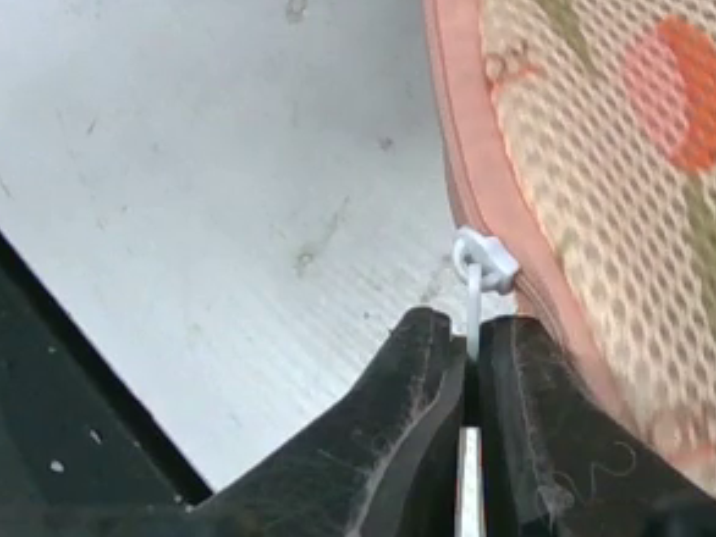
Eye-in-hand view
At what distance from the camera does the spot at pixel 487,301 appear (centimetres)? Approx. 14.9 cm
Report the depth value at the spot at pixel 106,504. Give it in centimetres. Approx. 29.1 cm
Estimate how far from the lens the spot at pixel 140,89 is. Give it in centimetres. Approx. 31.2 cm
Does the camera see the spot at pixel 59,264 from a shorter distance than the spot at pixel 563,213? No
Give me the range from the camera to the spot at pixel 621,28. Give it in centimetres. Approx. 17.3 cm
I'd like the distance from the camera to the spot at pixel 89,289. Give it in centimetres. Approx. 30.8 cm
